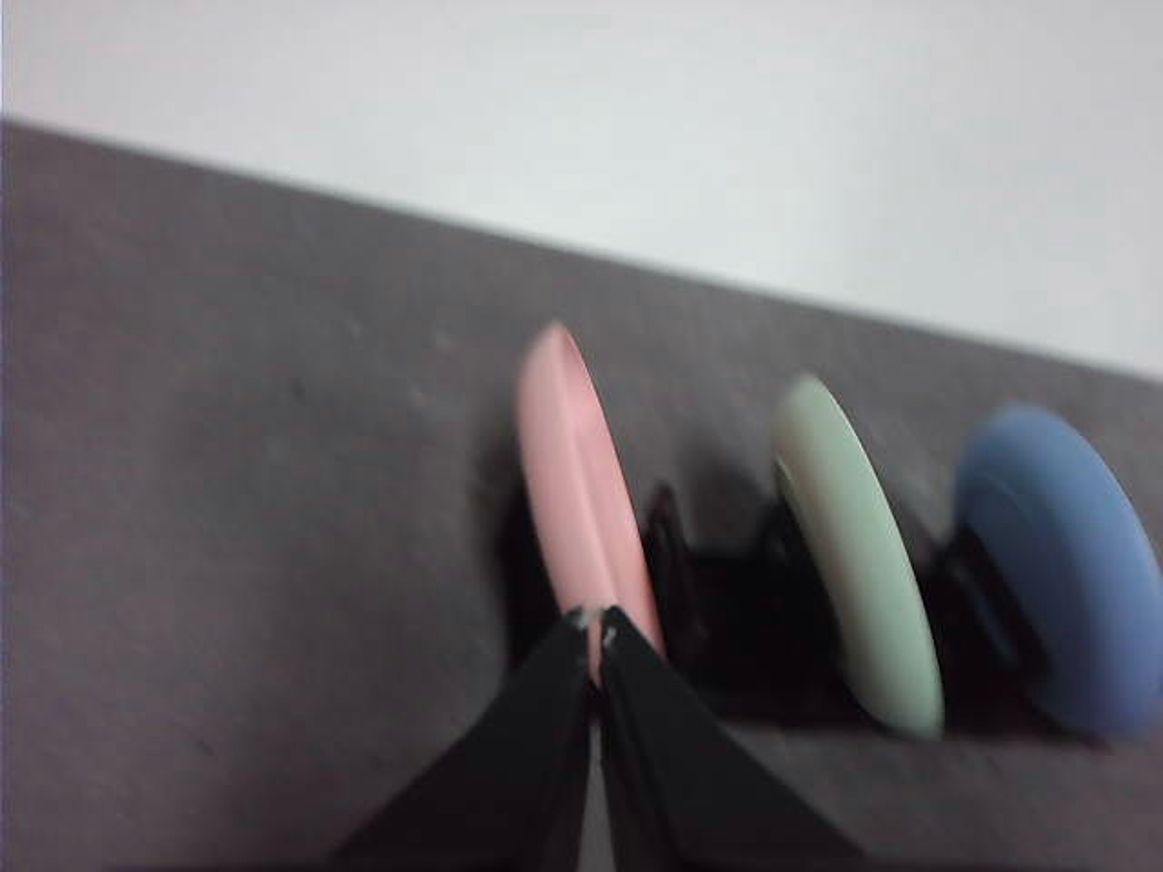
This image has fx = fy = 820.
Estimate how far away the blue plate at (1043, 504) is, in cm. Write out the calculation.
Real size ≈ 17.8 cm
Edges: (1003, 411), (1137, 731)
Apparent size = √((1137 - 1003)² + (731 - 411)²) = 347 px
Distance = focal length × real size / apparent size = 820 × 17.8 / 347 = 42.1 cm
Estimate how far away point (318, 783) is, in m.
0.362
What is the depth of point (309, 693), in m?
0.390
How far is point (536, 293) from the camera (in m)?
0.720
